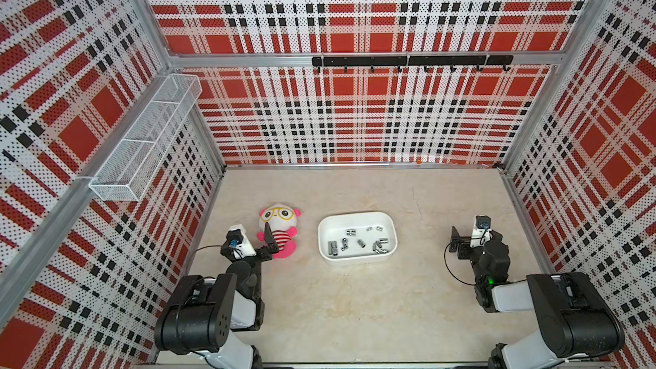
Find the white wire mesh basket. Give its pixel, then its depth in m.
(126, 176), 0.694 m
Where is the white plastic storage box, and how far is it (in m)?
(342, 236), 1.017 m
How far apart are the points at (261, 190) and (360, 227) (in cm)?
41.7
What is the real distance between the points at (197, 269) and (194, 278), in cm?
47.2
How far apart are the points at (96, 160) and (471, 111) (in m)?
1.105
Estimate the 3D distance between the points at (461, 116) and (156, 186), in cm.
103.9
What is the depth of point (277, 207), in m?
1.017
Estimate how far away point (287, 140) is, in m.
1.206
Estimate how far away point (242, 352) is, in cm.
62.3
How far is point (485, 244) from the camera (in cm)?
73.9
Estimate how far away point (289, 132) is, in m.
1.177
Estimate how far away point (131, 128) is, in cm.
72.8
